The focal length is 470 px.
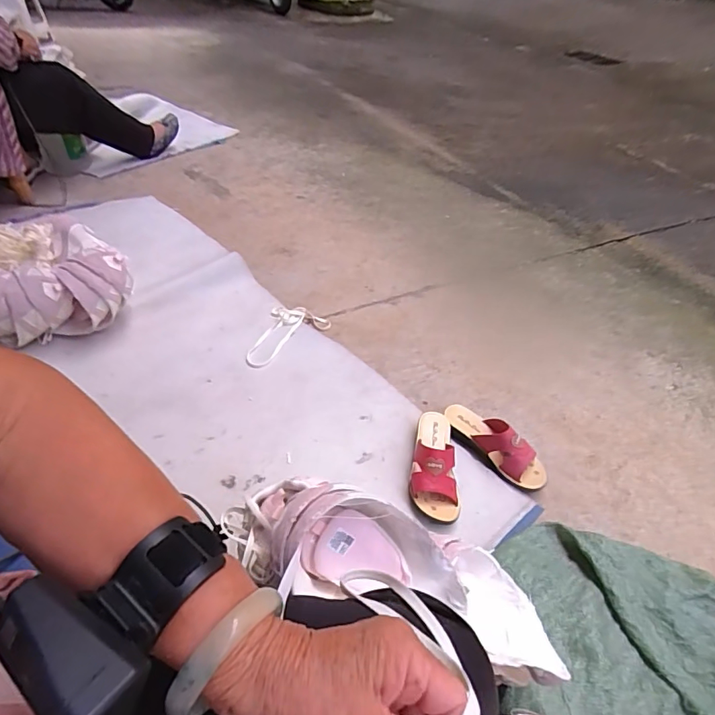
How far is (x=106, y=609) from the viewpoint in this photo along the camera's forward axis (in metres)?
0.208

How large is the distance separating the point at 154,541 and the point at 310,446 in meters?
0.695

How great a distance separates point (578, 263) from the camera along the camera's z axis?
1.579m

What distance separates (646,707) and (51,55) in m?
2.071

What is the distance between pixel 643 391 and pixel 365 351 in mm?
671

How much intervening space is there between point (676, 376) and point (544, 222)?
31.41 inches

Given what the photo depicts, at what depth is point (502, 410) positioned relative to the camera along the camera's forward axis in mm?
1041

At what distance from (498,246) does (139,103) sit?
174.1 centimetres

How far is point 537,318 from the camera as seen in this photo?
1.330 metres

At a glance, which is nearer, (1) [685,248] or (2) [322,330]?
(2) [322,330]

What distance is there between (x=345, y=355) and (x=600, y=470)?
589mm

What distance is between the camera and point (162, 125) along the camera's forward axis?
1768mm

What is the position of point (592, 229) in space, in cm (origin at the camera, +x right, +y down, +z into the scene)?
(87.7, -47.8, 175.9)

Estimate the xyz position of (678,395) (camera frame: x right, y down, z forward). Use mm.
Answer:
(774, 92, 1136)

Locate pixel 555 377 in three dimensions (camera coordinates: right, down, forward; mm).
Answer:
(472, 49, 1123)

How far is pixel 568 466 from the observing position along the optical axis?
950 mm

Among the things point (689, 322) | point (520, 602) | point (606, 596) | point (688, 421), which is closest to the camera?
point (520, 602)

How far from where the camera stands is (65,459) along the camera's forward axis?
23.8 centimetres

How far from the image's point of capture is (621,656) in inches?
27.19

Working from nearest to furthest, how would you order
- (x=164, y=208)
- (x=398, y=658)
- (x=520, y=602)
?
(x=398, y=658) < (x=520, y=602) < (x=164, y=208)

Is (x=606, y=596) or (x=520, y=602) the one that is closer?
(x=520, y=602)

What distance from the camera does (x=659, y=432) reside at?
40.70 inches
